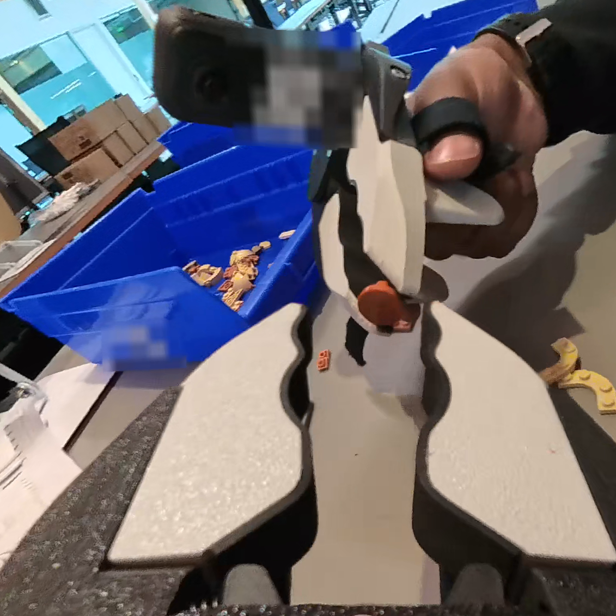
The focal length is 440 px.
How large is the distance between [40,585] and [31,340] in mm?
2161

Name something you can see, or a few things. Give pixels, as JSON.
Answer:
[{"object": "blue bin", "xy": [118, 281]}]

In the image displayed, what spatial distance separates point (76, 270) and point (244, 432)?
1.639 feet

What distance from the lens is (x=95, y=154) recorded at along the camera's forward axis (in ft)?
8.268

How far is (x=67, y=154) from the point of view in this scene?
268.0 centimetres

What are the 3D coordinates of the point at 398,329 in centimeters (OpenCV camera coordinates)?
(3.3, 0.8, 14.9)

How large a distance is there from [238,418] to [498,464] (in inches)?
1.91

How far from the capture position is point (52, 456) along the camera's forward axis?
374 mm

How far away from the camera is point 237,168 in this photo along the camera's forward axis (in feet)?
1.603

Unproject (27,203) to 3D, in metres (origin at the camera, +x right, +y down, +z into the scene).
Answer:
(-1.548, -0.558, 2.816)

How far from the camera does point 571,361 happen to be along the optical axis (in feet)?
0.638

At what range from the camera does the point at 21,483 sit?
392mm

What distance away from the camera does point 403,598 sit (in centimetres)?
16.6

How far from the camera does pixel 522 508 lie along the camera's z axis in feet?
0.202
